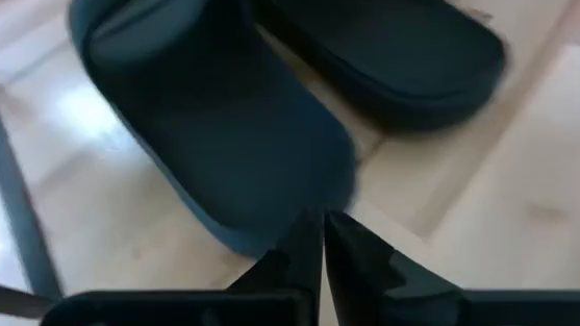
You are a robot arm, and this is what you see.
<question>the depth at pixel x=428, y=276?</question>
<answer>Approximately 6.2 cm.</answer>
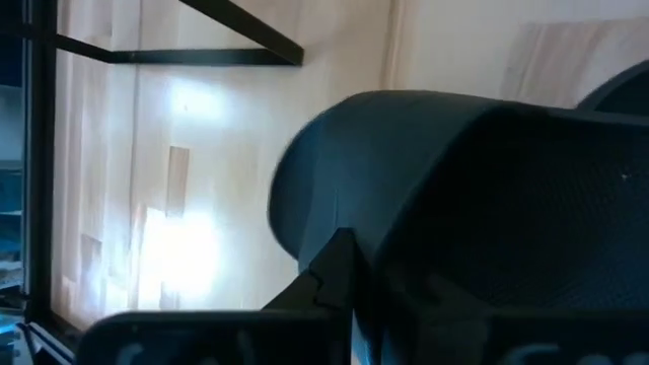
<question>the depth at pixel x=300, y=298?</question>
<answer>Approximately 6.2 cm.</answer>
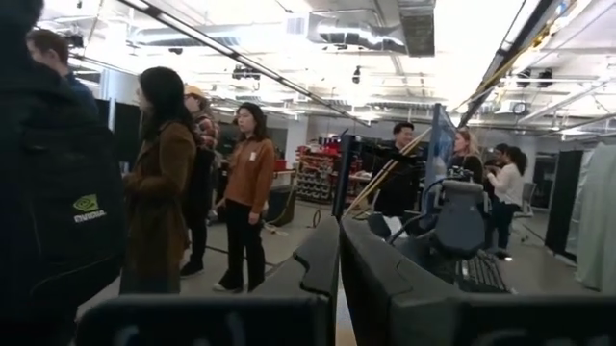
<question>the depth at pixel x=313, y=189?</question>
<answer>Approximately 480.0 cm.</answer>
